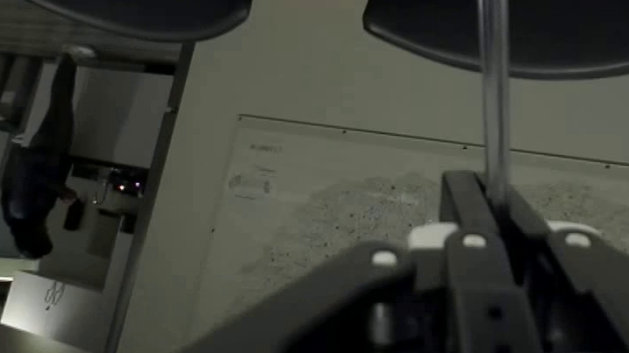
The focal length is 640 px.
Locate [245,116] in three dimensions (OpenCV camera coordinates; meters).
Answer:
(-0.228, -0.199, 2.149)

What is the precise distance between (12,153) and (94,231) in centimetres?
86.7

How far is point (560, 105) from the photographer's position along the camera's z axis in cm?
166.9

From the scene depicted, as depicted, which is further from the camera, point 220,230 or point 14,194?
point 14,194

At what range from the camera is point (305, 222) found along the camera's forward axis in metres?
1.998

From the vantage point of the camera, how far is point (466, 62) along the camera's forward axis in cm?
83.6

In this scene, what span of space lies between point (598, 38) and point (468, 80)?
1.102m

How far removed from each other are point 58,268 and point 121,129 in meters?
1.014

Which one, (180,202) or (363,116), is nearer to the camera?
(363,116)

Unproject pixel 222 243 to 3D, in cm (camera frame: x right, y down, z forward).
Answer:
(-29.3, 21.5, 210.8)

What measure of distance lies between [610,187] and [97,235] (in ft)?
11.805

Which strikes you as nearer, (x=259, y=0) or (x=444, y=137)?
(x=444, y=137)

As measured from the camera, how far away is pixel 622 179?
5.180 feet

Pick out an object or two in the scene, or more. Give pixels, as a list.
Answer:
- raised clear spoon [494,15]

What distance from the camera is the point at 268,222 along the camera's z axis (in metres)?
2.052

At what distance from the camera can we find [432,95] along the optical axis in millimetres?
1877

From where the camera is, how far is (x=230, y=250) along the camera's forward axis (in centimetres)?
209.2

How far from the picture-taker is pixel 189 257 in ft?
7.061
